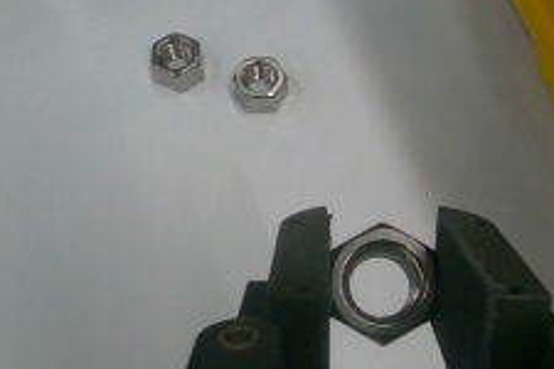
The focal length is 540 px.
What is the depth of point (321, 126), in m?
0.23
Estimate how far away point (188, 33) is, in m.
0.24
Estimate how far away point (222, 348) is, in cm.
6.9
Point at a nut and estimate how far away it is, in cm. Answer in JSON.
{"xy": [176, 50], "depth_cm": 23.2}
